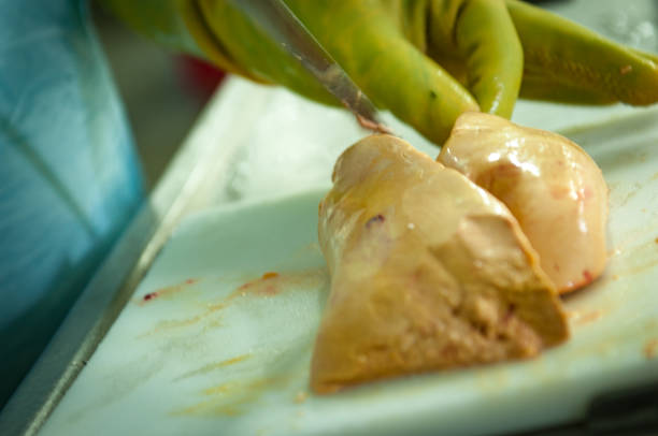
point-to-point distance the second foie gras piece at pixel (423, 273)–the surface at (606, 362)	2.8in
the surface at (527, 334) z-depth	13.2in
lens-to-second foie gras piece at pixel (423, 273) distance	13.6in
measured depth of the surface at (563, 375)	12.7in
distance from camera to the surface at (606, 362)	12.7in
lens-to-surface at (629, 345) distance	12.8in
